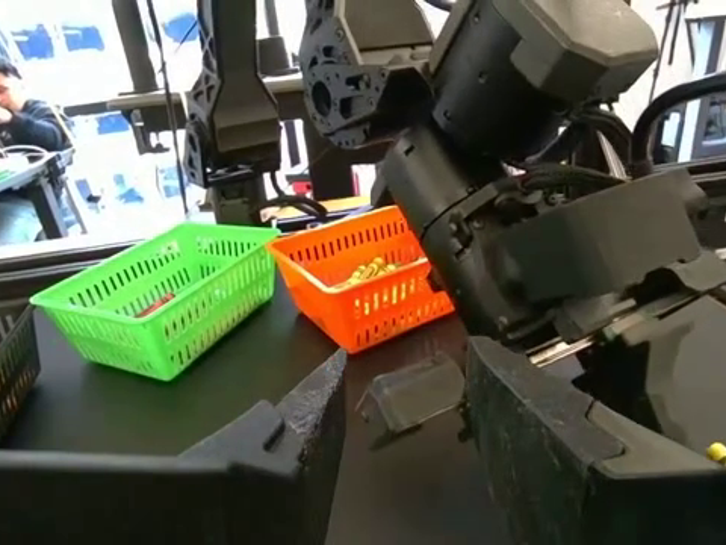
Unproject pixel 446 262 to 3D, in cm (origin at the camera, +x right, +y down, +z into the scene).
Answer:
(3.6, -0.4, 21.1)

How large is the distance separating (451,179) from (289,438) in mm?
168

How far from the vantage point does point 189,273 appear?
443 mm

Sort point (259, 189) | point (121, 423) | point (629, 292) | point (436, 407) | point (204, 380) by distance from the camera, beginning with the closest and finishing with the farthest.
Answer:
point (436, 407)
point (629, 292)
point (121, 423)
point (204, 380)
point (259, 189)

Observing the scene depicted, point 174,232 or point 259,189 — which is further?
point 259,189

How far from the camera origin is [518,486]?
0.077 meters

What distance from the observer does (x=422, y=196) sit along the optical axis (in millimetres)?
222

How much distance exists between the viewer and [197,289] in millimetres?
317

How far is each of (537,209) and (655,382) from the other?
89 millimetres

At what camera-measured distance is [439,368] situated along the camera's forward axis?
0.619ft

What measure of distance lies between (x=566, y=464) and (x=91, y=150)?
116.14 inches

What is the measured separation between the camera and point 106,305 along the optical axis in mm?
370

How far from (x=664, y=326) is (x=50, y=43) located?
331.4 centimetres

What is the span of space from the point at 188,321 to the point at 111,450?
8.8 centimetres

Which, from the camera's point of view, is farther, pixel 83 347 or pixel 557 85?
pixel 83 347

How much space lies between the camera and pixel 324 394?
0.088 metres

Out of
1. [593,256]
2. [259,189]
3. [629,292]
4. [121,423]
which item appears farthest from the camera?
[259,189]

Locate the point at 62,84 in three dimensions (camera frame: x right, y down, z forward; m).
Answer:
(-1.698, -1.064, 2.706)

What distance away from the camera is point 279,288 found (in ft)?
1.402

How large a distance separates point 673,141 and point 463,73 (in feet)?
9.777

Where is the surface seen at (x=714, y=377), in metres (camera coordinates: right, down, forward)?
(0.199, 0.060, 0.278)

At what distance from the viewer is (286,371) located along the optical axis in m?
0.320

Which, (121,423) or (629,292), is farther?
(121,423)
